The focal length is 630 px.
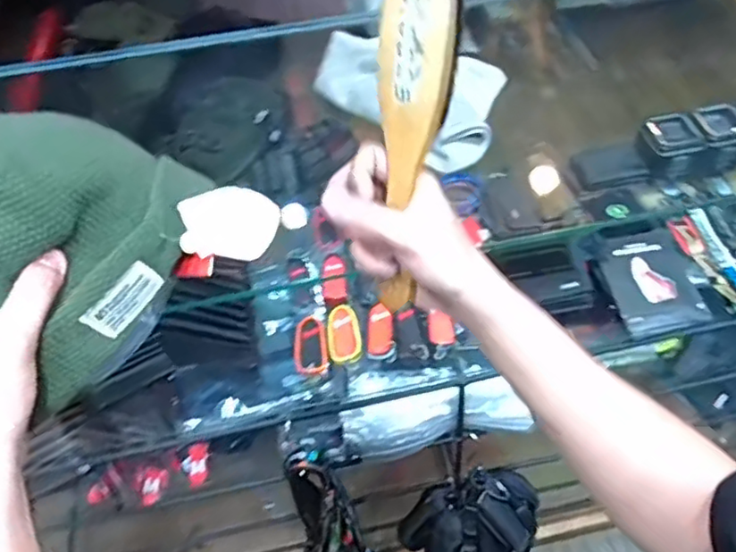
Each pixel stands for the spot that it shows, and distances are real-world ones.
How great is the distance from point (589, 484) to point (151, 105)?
2.202 m

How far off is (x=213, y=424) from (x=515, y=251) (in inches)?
20.60

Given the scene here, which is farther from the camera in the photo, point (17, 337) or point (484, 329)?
point (484, 329)

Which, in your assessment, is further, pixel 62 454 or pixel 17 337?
pixel 62 454

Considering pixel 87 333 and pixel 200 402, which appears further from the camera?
pixel 200 402

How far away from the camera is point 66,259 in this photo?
0.371 meters

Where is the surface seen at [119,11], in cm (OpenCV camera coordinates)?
(-93.0, -99.9, 239.7)

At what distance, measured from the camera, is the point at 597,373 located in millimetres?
439

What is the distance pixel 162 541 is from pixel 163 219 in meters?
1.232

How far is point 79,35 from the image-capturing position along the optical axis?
240.2 centimetres

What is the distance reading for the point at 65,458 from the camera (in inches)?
33.67

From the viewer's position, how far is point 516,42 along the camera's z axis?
251.8 centimetres

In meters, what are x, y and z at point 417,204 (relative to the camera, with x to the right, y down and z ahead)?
(0.034, -0.048, 0.416)

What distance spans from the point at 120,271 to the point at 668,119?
853mm

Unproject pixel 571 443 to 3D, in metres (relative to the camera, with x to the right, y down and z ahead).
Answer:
(0.145, 0.118, 0.442)

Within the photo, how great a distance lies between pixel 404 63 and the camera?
394 millimetres

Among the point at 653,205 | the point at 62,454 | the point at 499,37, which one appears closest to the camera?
the point at 62,454

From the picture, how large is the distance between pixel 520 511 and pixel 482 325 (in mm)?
646

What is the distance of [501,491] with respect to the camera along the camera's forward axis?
96.5 centimetres

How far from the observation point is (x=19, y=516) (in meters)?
0.329

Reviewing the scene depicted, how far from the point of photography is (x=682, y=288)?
2.697ft

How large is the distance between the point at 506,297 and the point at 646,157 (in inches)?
24.57

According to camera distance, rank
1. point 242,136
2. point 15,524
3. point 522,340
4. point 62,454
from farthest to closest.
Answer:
point 242,136, point 62,454, point 522,340, point 15,524
